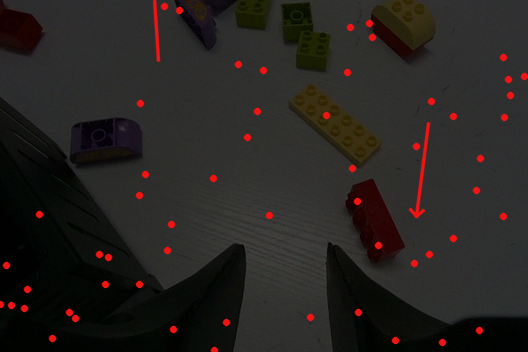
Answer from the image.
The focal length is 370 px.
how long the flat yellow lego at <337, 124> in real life approx. 9.7 centimetres
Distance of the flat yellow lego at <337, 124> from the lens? approx. 34.9 centimetres
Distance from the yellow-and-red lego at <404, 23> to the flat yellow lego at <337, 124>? approx. 12.4 centimetres
